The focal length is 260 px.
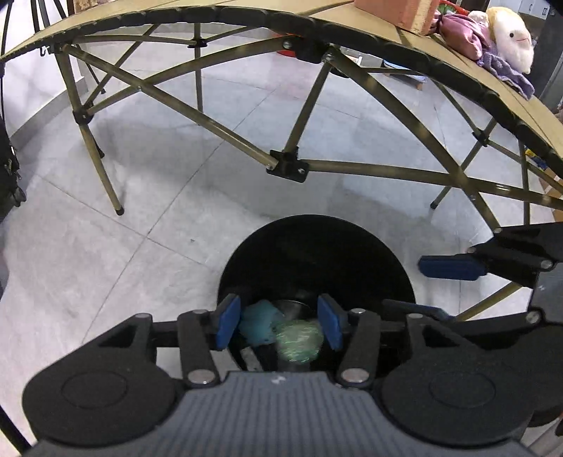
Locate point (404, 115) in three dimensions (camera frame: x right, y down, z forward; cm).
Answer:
(10.8, -10.5, 19.0)

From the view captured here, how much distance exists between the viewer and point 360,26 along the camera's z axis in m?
0.11

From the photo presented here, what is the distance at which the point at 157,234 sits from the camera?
1.912 ft

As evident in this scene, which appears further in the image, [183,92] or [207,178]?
[183,92]

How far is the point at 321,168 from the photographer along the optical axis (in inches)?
11.50

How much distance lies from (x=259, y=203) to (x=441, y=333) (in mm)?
613

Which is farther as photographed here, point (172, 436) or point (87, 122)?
point (87, 122)

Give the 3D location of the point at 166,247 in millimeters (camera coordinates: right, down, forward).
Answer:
(-262, 24, 568)

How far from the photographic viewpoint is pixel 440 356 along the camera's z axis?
0.06m

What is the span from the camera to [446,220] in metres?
0.73

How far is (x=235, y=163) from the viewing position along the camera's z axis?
0.74m

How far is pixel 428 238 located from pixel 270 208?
0.47m

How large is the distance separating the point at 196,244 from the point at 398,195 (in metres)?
0.60

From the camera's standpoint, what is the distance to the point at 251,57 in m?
1.22

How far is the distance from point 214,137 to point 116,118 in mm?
469

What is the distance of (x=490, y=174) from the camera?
0.94m

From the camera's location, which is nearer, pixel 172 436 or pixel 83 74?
pixel 172 436

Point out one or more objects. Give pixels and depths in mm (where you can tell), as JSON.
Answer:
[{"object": "white plush toy", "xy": [513, 38]}, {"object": "grey tiled floor", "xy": [105, 253], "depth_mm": 536}, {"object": "grey scrap", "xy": [252, 358]}, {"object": "green wad", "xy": [299, 341]}, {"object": "round black bin", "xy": [316, 260], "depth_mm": 378}, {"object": "crumpled teal wad", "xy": [258, 322]}]
